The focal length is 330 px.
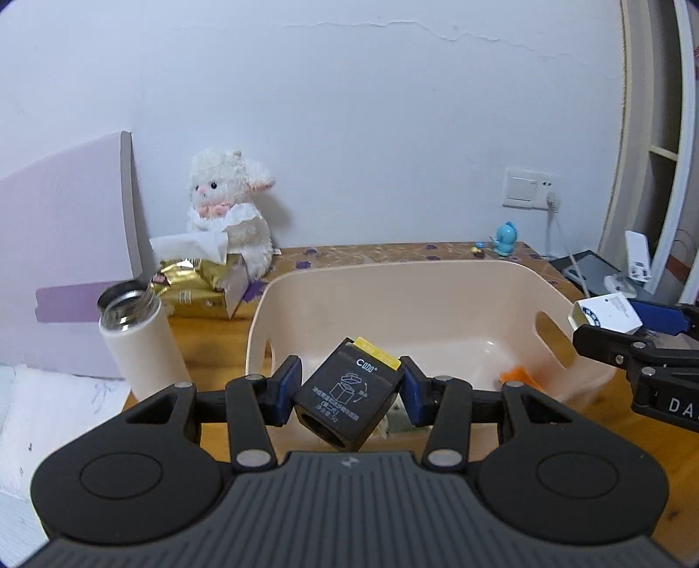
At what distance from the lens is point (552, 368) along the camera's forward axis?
275mm

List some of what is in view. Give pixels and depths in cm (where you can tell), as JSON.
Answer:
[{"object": "gold tissue pack", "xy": [196, 284], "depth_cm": 42.0}, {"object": "white box", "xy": [604, 315]}, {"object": "small black box", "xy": [347, 400], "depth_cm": 12.3}, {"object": "wooden table", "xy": [209, 336], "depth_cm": 39.8}, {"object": "beige plastic basket", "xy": [437, 279], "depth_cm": 33.9}, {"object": "white plush lamb", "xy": [230, 209], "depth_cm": 46.7}]

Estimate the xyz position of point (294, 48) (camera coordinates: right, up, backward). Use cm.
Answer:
(-9.8, 39.9, -44.2)

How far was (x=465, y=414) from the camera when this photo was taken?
0.077 metres

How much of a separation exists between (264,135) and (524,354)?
0.521 m

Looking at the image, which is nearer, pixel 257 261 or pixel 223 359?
pixel 223 359

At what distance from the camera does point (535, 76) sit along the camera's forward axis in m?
0.492

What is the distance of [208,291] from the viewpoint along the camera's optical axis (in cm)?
41.5

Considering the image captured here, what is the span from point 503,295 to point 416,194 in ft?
1.064

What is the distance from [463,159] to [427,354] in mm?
410

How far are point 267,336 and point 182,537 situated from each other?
242 mm

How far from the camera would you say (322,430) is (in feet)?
0.415

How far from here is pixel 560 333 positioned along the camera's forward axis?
1.301ft

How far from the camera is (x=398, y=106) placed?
0.517 m

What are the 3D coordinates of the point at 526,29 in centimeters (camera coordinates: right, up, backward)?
(35.3, 51.6, -43.5)

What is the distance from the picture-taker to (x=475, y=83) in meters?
0.501

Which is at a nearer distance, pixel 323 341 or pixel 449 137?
pixel 323 341

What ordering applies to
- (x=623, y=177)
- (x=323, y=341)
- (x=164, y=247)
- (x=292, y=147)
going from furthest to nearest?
(x=623, y=177) > (x=292, y=147) > (x=164, y=247) > (x=323, y=341)
